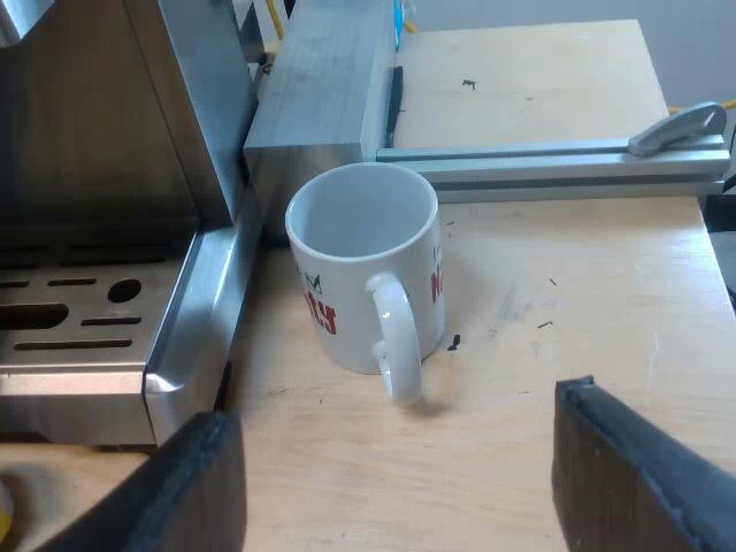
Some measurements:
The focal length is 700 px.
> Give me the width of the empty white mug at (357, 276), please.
About 74 mm.
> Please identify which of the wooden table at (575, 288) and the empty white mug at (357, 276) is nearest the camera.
The empty white mug.
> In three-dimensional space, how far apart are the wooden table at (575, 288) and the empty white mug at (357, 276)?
About 164 mm.
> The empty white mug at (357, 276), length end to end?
About 119 mm.
